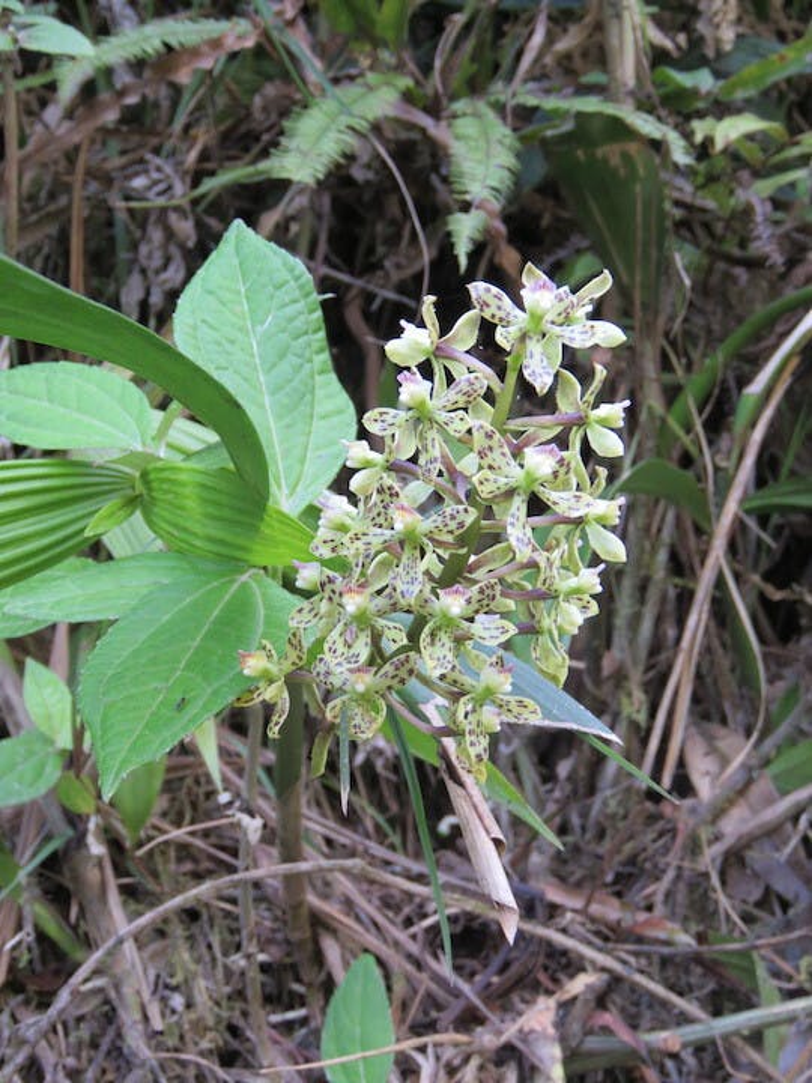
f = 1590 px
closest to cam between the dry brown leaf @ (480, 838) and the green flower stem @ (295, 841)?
The dry brown leaf

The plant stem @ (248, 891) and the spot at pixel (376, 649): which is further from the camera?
The plant stem @ (248, 891)

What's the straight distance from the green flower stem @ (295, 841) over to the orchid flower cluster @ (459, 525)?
About 17.5 centimetres

